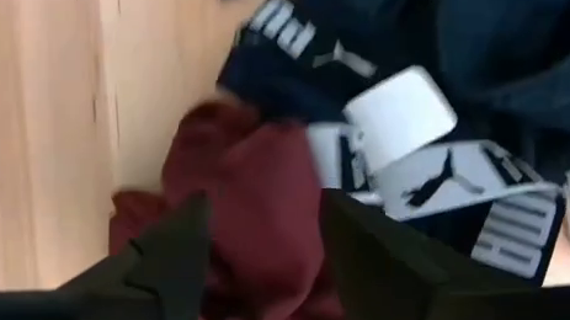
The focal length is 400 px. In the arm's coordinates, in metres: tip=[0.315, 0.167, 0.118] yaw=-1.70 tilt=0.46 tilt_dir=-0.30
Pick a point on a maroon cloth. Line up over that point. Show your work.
Maroon cloth: pixel (238, 206)
Going straight down, the gripper lands at: (260, 204)
Error right in the image: about -0.007 m
Error up in the image: about -0.001 m
Image right, in the arm's axes = (cos(yaw), sin(yaw)) = (cos(-1.70), sin(-1.70)) = (-0.129, -0.992)
Image up, in the arm's axes = (-sin(yaw), cos(yaw)) = (0.992, -0.129)
Move = error right * image right + error up * image up = -0.007 * (-0.129, -0.992) + (-0.001) * (0.992, -0.129) = (0.000, 0.007) m
Goal = tip + move = (0.315, 0.167) + (0.000, 0.007) = (0.315, 0.174) m
Length of the move = sqrt(0.000^2 + 0.007^2) = 0.007 m
Already lined up (within 0.02 m)? 0.007 < 0.02, so yes
